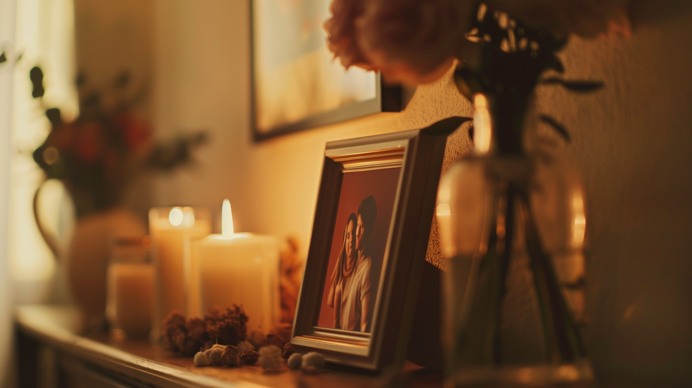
### the camera and the framed photograph at <370, 246> less than 70 inches apart?
Yes

### Is the photo of a couple at <358, 248> at less than 40 inches from the camera?
Yes

### Which of point <119, 128> or the tall cylindrical candle at <236, 274> is the shorter distance from the camera?
tall cylindrical candle at <236, 274>

### How far is it from the tall cylindrical candle at <236, 274> over to the framed photograph at <370, 246>? Use inches. Number only.
7.9

### Distance of the glass votive holder at <172, 255> from the lens? Use inches. Number only.
42.8

### What depth would a depth sensor at the camera report for point <665, 220>? Use inches. Number only.
27.5

### The glass votive holder at <172, 255> is how far from the photo of a couple at <358, 248>? Use inches. Number only.
13.7

### What's the depth to point <250, 301>? Use inches. Number only.
37.5

